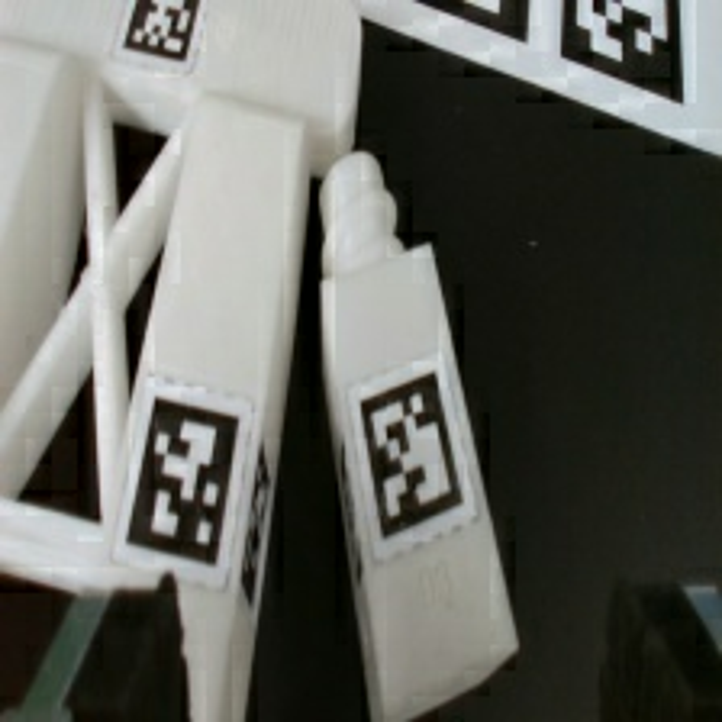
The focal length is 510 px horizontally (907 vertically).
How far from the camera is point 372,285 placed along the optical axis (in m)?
0.131

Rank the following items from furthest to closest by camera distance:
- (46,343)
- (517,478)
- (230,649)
(517,478), (46,343), (230,649)

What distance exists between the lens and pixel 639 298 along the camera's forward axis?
0.561ft

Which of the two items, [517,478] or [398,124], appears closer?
[517,478]

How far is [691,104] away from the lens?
0.196 m

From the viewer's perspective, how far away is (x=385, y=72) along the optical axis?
0.190 meters

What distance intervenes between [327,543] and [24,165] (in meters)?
0.098

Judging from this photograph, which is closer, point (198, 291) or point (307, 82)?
point (198, 291)

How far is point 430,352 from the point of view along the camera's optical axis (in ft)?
0.417

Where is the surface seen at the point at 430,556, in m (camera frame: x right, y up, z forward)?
(0.014, -0.025, 0.114)

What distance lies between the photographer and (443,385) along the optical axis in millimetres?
125

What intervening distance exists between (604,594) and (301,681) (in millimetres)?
85

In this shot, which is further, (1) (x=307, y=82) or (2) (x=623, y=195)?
(2) (x=623, y=195)

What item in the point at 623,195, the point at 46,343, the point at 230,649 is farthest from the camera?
the point at 623,195

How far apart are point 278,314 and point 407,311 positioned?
0.033 metres

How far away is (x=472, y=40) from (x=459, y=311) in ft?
0.226

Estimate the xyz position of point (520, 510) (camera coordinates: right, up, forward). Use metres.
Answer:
(0.045, -0.026, 0.149)

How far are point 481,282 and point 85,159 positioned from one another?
123 millimetres

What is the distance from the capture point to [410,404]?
0.123 meters

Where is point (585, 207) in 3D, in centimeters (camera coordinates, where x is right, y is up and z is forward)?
(7.7, 2.9, 18.0)

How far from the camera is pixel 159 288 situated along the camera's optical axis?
4.99 inches

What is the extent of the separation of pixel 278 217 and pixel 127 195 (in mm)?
64

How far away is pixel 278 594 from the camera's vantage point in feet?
0.455
